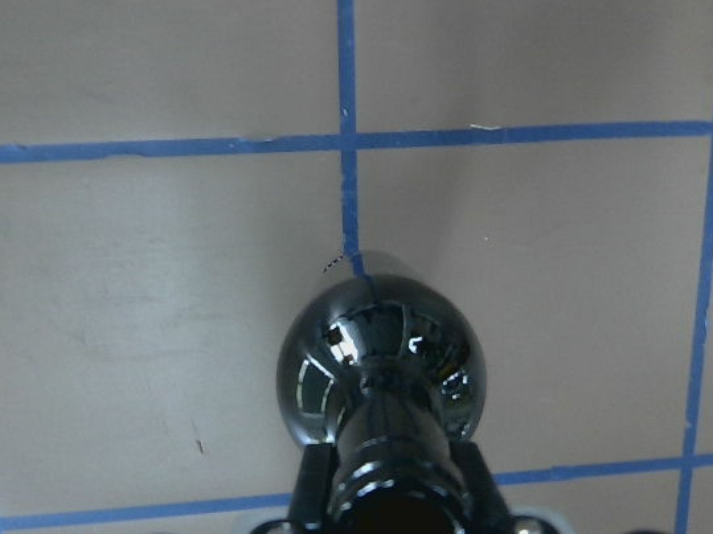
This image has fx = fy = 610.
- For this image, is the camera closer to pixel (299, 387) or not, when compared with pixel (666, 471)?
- yes
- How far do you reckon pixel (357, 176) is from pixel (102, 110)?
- 6.1 inches
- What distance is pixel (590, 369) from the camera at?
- 16.7 inches
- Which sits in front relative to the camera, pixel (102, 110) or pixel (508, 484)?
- pixel (102, 110)
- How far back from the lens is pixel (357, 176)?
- 14.8 inches
